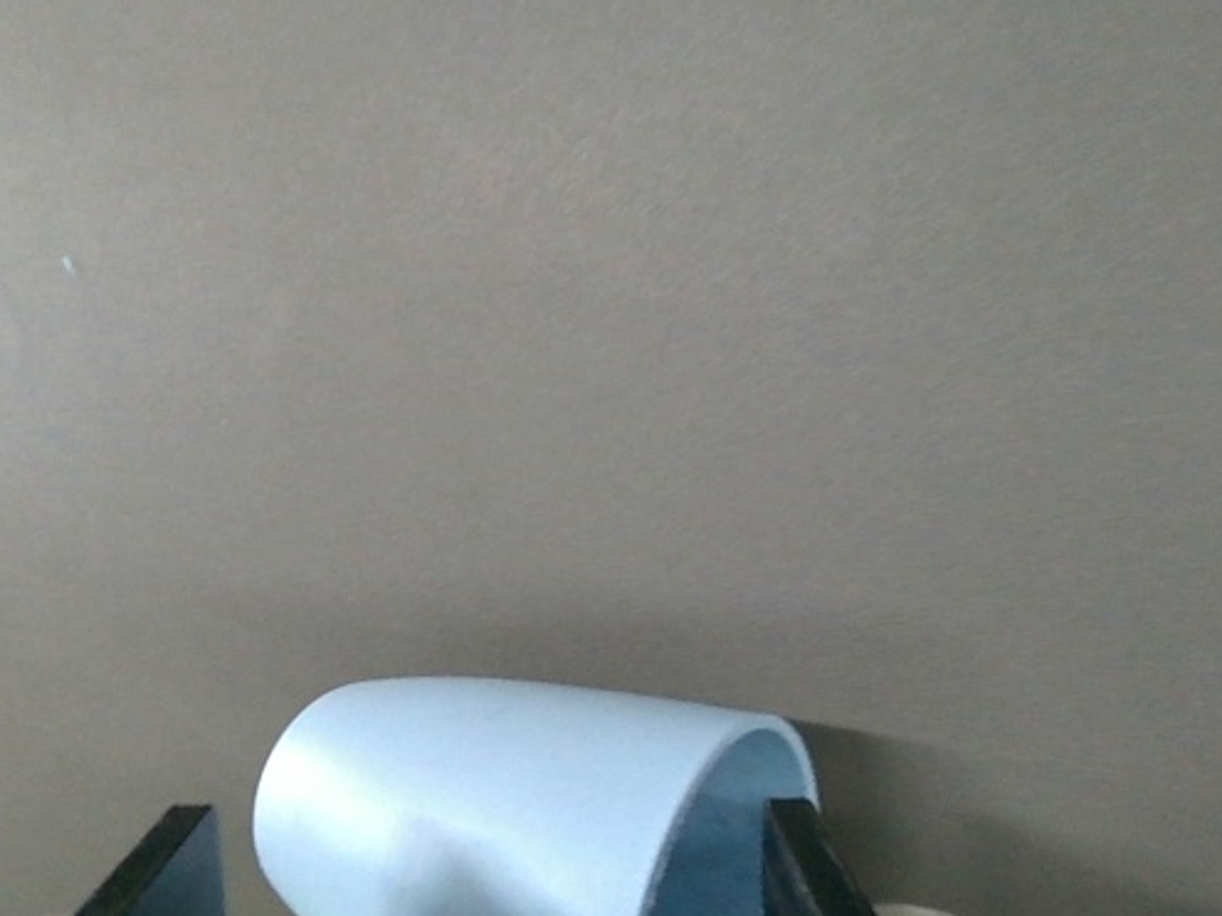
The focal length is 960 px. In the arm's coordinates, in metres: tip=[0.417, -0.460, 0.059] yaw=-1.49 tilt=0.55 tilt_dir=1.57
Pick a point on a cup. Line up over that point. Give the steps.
Cup: pixel (529, 857)
Going straight down, the gripper lands at: (495, 866)
Gap right in the picture ≈ 0.017 m
Gap up in the picture ≈ 0.011 m
Picture right, in the arm's axes = (cos(yaw), sin(yaw)) = (cos(-1.49), sin(-1.49)) = (0.081, -0.997)
Picture up, in the arm's axes = (-sin(yaw), cos(yaw)) = (0.997, 0.081)
Move = gap right × picture right + gap up × picture up = 0.017 × (0.081, -0.997) + 0.011 × (0.997, 0.081) = (0.012, -0.016) m
Goal = tip + move = (0.417, -0.460) + (0.012, -0.016) = (0.429, -0.476) m
Distance to move = √(0.012² + (-0.016)²) = 0.02000 m
Already lined up (within 0.02 m)? 0.02000 ≥ 0.02, so no
